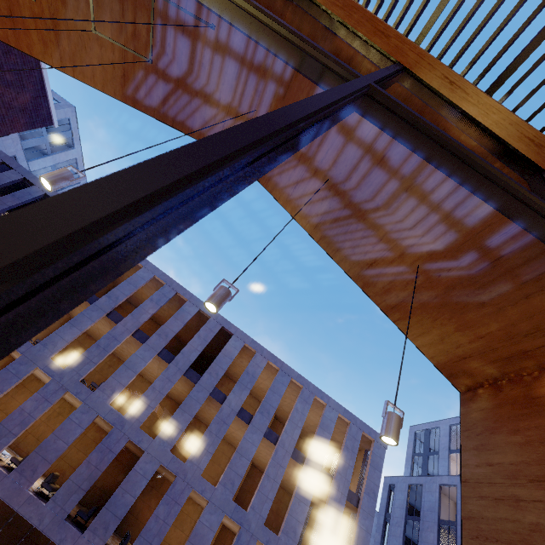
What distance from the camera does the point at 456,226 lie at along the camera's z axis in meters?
3.79

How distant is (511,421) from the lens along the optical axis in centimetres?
369

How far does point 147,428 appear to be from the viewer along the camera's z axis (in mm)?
19844

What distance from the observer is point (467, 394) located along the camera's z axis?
179 inches

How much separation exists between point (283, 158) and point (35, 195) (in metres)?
25.2

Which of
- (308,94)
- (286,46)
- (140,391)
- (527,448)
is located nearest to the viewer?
(286,46)

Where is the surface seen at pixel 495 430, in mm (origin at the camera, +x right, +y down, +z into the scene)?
(3100, 2199, 3793)

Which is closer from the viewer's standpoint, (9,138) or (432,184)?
(432,184)

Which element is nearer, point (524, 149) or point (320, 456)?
point (524, 149)

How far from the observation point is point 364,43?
3.66 m

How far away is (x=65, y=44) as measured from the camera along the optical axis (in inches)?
204

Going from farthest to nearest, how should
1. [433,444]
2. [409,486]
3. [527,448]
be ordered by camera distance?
1. [433,444]
2. [409,486]
3. [527,448]

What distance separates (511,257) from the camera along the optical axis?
3516 mm

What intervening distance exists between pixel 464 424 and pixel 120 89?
873cm

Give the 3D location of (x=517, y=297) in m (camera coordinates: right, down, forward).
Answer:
(3.27, 0.34, 3.64)

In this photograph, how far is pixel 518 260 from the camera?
11.4 feet

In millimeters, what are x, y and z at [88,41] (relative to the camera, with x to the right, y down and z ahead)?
(-3422, -4292, 5059)

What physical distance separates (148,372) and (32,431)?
7.36m

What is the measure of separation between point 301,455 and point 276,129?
19.6 metres

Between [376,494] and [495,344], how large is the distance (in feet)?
59.1

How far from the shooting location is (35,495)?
11.7 meters

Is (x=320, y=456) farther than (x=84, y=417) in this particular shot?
Yes
